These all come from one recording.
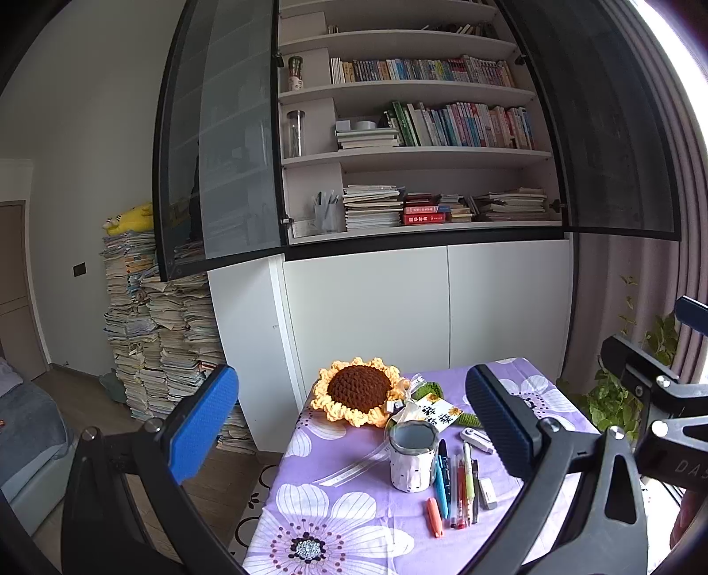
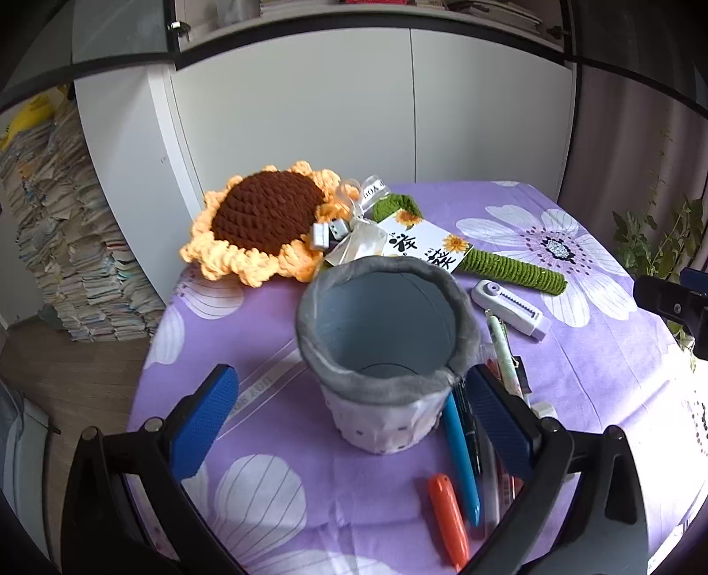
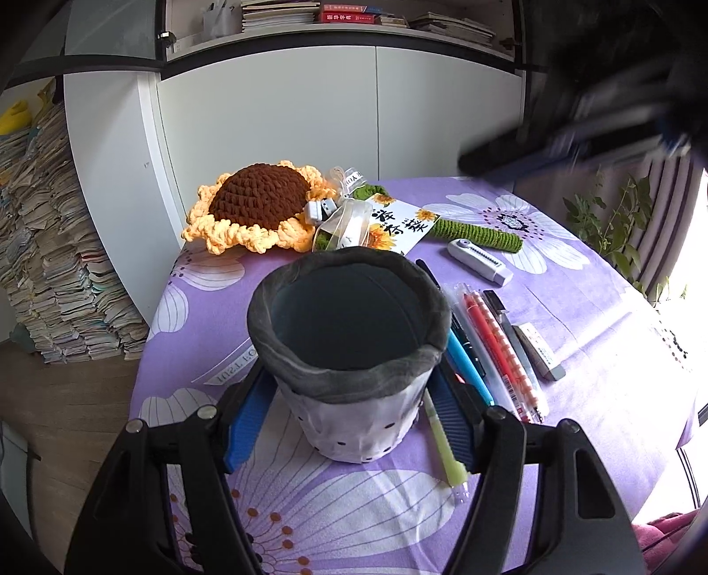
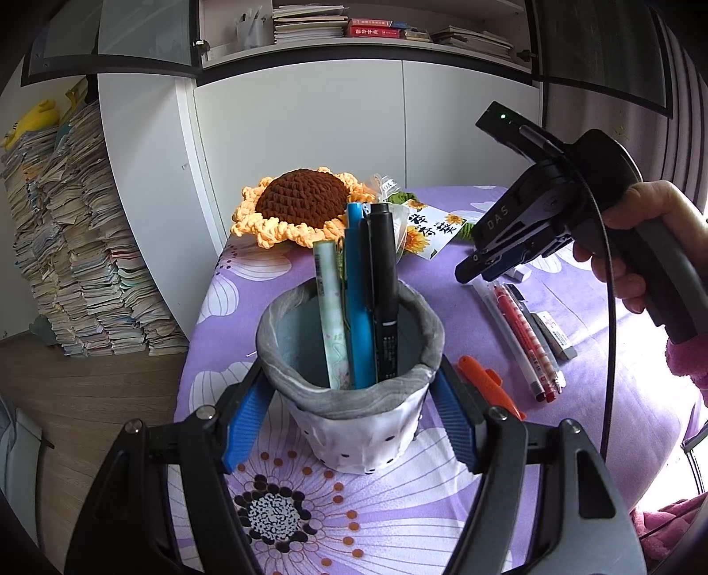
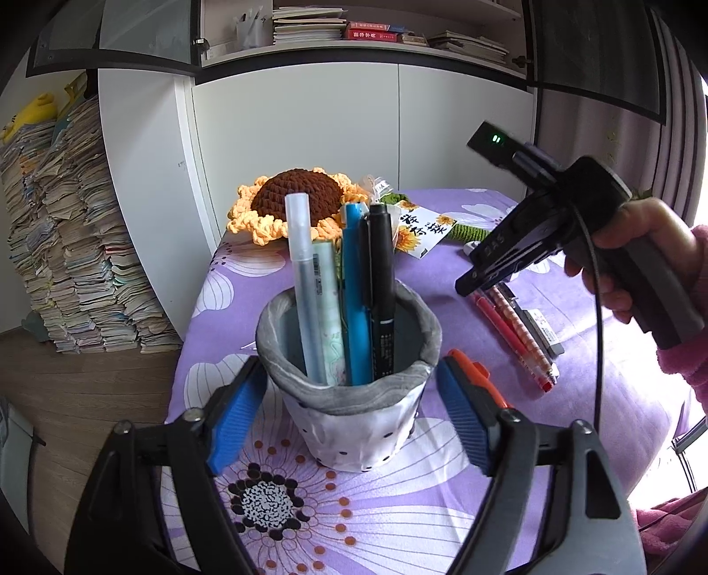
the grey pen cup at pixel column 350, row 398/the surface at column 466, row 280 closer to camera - the grey pen cup at pixel column 350, row 398
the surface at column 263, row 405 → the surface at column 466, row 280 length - 198 mm
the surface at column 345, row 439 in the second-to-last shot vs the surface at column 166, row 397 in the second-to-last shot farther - the surface at column 166, row 397 in the second-to-last shot
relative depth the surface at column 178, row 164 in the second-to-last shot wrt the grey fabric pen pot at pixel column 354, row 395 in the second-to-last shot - 403 mm
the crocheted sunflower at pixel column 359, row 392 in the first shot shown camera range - 502 mm
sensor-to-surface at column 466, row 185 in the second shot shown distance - 404 mm
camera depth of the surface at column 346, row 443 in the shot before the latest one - 87 mm
